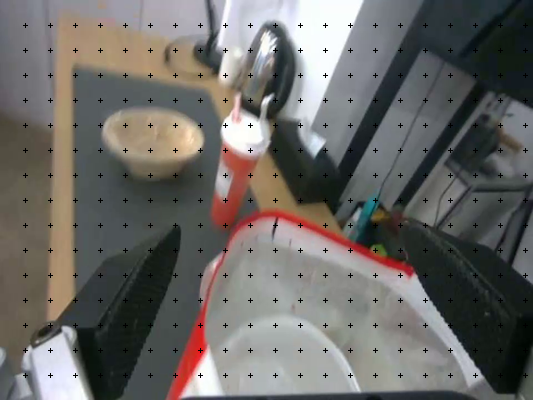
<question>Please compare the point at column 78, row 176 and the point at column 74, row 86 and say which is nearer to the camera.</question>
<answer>the point at column 78, row 176</answer>
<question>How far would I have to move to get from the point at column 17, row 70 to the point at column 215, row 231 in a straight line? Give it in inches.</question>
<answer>61.6 inches</answer>
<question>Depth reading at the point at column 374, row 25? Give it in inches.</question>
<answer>29.5 inches</answer>
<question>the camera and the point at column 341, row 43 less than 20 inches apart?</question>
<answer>no</answer>
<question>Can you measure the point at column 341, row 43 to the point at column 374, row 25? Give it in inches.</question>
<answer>3.8 inches</answer>
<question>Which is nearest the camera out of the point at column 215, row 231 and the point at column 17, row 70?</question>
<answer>the point at column 215, row 231</answer>
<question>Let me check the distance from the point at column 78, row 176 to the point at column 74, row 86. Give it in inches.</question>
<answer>10.1 inches</answer>
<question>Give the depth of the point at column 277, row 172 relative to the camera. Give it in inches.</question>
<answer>33.0 inches</answer>
